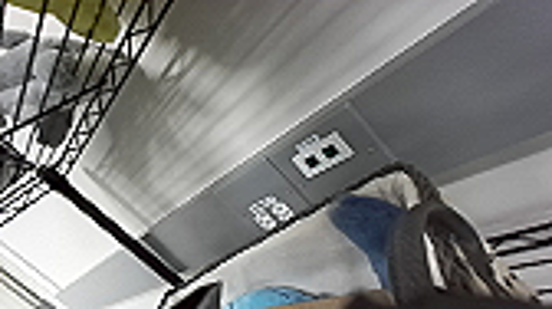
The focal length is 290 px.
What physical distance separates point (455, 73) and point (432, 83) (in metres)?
0.017

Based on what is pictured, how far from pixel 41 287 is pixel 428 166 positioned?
1.557m

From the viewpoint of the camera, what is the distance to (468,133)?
0.835 ft

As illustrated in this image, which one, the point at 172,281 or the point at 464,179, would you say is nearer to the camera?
the point at 464,179

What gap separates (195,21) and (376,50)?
0.695 feet

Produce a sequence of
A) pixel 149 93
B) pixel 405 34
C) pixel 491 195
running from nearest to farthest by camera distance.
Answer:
pixel 405 34, pixel 491 195, pixel 149 93

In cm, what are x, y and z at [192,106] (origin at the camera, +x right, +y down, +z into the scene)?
(-11.1, -7.4, 42.0)

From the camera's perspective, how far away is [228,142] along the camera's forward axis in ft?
1.419

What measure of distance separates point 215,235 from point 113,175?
0.267 meters

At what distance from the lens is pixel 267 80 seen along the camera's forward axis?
350mm

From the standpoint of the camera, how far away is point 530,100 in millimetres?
222

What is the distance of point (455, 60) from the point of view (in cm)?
22.7

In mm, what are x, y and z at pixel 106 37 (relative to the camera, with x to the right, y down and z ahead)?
(-160, -118, 283)

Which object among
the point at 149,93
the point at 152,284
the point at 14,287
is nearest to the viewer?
the point at 149,93

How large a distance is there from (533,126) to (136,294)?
3.083 feet

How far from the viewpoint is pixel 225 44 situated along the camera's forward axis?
346 mm

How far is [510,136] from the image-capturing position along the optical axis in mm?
244

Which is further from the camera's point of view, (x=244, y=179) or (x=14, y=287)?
(x=14, y=287)

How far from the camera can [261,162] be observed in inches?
14.53

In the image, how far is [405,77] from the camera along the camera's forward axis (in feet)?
0.812

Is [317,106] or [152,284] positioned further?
[152,284]

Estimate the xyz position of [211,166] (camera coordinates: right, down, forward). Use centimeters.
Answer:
(-9.2, 1.5, 47.3)

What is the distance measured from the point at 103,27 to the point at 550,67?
371 millimetres
